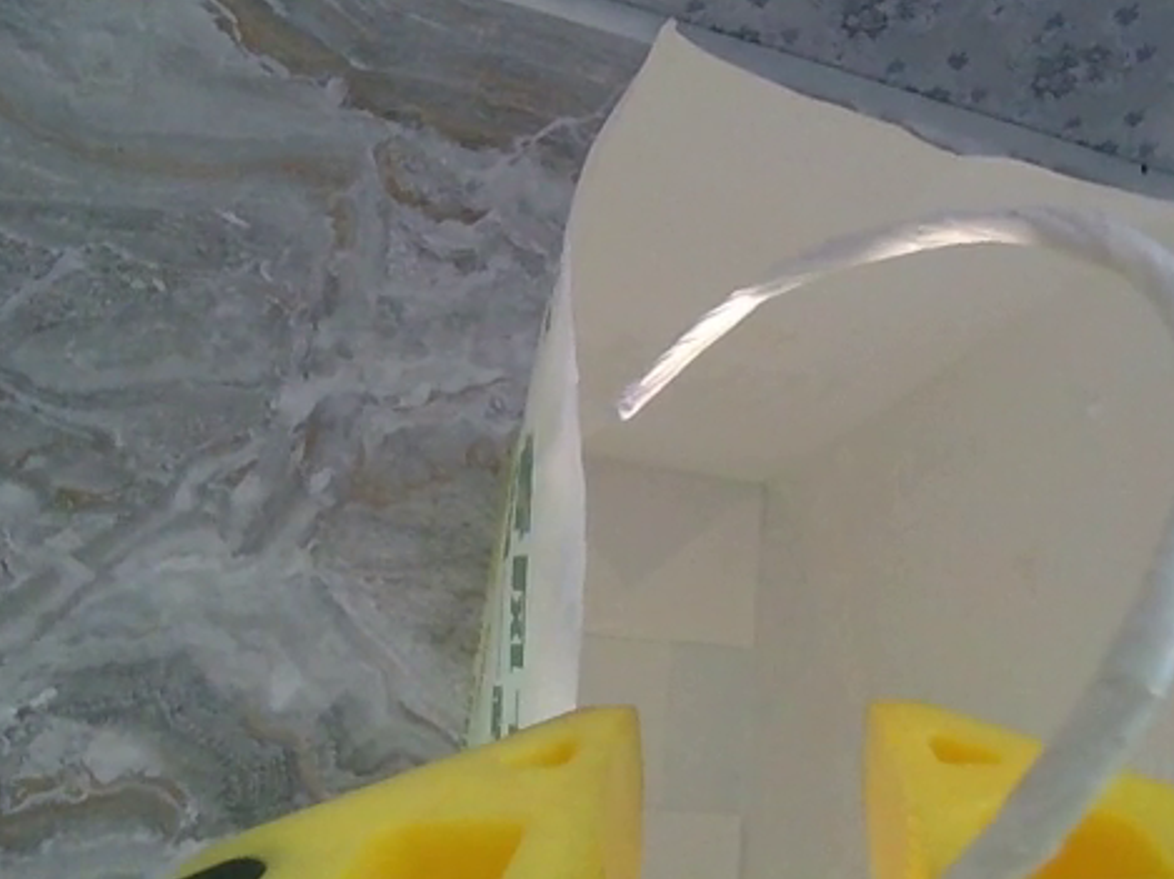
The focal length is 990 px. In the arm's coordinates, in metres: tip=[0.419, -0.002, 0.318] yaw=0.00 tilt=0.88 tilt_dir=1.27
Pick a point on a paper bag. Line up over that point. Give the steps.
Paper bag: at (902, 494)
Spot straight below the gripper: (472, 774)
Offset right in the image ≈ 0.113 m
Offset up in the image ≈ 0.082 m
Image right, in the arm's axes = (cos(yaw), sin(yaw)) = (cos(0.00), sin(0.00)) = (1.000, 0.000)
Image up, in the arm's axes = (-sin(yaw), cos(yaw)) = (0.000, 1.000)
Move = offset right * image right + offset up * image up = 0.113 * (1.000, 0.000) + 0.082 * (0.000, 1.000) = (0.113, 0.082) m
Target = tip + move = (0.419, -0.002) + (0.113, 0.082) = (0.532, 0.080) m
Distance to move = sqrt(0.113^2 + 0.082^2) = 0.140 m
Lined up already (within 0.02 m)? 0.140 >= 0.02, so no
